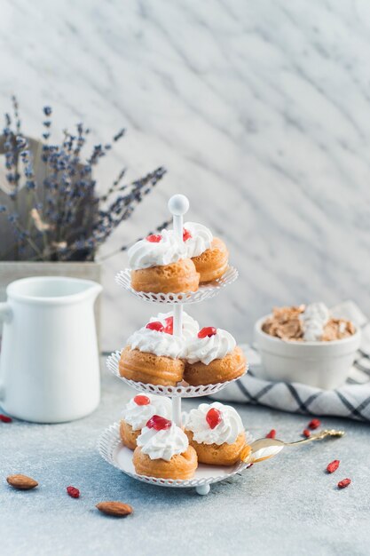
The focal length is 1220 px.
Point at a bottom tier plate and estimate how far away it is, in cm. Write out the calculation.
Location: (126, 464)
Edge pixels: (98, 448), (238, 472)
Span in pixels = sqrt((238 - 98)^2 + (472 - 448)^2) = 142 px
Physical span: about 11.0 cm
Distance from the camera = focal length * physical span / span in pixels = 1220 * 11.0 / 142 = 94.5 cm
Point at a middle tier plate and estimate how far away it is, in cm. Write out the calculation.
Location: (167, 389)
Edge pixels: (106, 366), (238, 378)
Span in pixels = sqrt((238 - 106)^2 + (378 - 366)^2) = 133 px
Physical span: about 9.8 cm
Distance from the camera = focal length * physical span / span in pixels = 1220 * 9.8 / 133 = 89.9 cm
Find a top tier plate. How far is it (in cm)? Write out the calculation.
Location: (179, 297)
Edge pixels: (120, 285), (234, 281)
Span in pixels = sqrt((234 - 120)^2 + (285 - 281)^2) = 114 px
Physical span: about 8.5 cm
Distance from the camera = focal length * physical span / span in pixels = 1220 * 8.5 / 114 = 91.0 cm
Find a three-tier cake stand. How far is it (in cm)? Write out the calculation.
Location: (177, 392)
Edge pixels: (161, 485), (180, 194)
Span in pixels = sqrt((180 - 161)^2 + (485 - 194)^2) = 292 px
Physical span: about 21.8 cm
Distance from the camera = focal length * physical span / span in pixels = 1220 * 21.8 / 292 = 91.1 cm
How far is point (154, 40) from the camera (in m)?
1.212
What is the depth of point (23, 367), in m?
1.042
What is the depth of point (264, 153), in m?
1.250
